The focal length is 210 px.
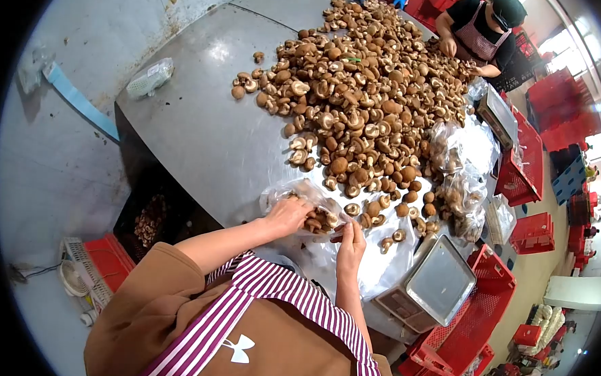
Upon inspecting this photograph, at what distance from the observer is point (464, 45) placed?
0.744 m

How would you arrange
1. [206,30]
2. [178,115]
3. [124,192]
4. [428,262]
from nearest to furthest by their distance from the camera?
[428,262] < [178,115] < [206,30] < [124,192]

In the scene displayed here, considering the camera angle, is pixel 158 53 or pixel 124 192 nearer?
pixel 158 53

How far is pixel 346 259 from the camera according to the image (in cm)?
40.7

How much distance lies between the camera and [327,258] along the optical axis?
1.960 ft

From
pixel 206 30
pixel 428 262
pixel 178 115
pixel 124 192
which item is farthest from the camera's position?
pixel 124 192

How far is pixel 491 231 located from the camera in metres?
1.431

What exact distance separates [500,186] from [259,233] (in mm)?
1434

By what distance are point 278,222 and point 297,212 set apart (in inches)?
2.06

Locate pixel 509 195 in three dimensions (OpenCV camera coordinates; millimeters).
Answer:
(1455, 58, 898)

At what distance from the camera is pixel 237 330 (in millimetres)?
191

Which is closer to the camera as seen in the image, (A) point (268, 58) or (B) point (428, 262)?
(B) point (428, 262)

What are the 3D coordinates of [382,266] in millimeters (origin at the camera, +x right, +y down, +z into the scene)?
(275, 267, 635)

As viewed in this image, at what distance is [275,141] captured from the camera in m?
0.684

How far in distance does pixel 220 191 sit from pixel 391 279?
62.5 centimetres

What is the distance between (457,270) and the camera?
566 mm

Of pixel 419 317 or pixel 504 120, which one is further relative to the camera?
pixel 504 120

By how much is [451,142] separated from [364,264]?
1.747 ft

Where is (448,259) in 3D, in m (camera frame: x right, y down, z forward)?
(0.516, 0.257, 0.566)

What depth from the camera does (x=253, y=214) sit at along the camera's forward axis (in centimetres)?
65.2

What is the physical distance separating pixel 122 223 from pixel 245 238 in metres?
1.376

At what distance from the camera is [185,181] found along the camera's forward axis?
0.637 meters

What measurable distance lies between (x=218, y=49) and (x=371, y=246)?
3.282ft
